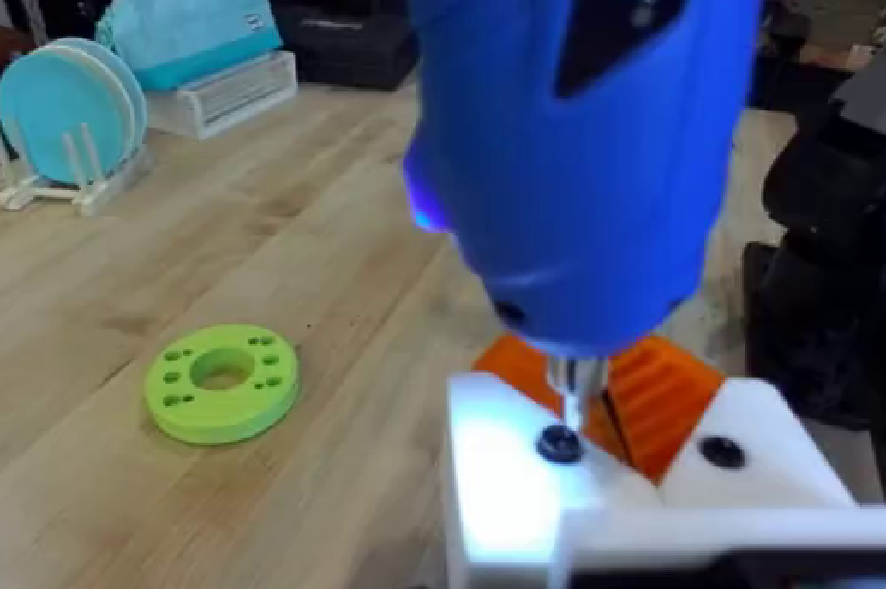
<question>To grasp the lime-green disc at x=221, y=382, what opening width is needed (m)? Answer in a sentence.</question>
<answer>A gripper closing on the lime-green disc at x=221, y=382 needs an opening of about 0.089 meters.</answer>
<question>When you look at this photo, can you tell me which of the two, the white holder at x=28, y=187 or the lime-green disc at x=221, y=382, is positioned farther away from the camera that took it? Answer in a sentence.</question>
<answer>Comparing how far the white holder at x=28, y=187 and the lime-green disc at x=221, y=382 are from the camera, the farther is the white holder.</answer>
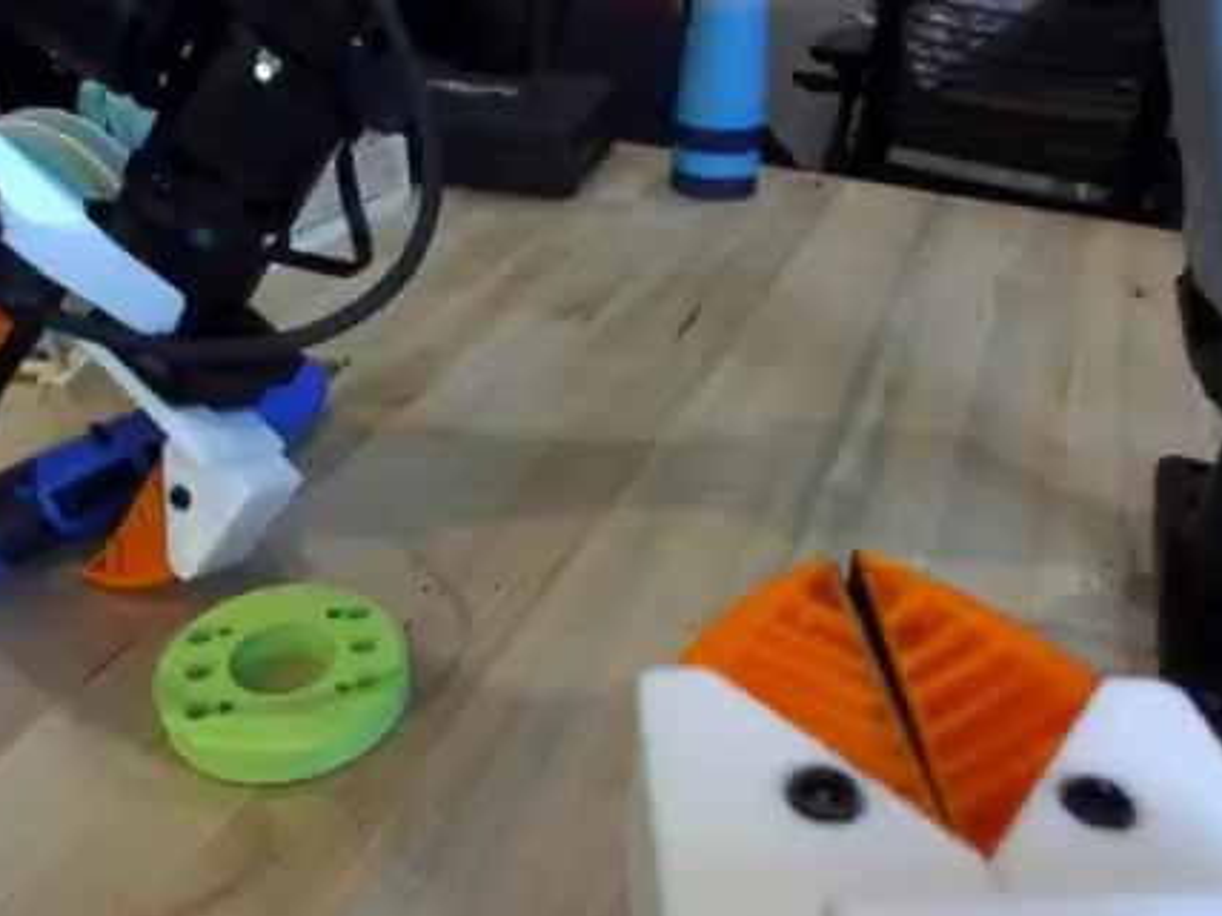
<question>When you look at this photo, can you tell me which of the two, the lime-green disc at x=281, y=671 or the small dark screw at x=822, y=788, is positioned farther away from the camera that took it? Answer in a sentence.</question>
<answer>Comparing how far the lime-green disc at x=281, y=671 and the small dark screw at x=822, y=788 are from the camera, the farther is the lime-green disc.</answer>
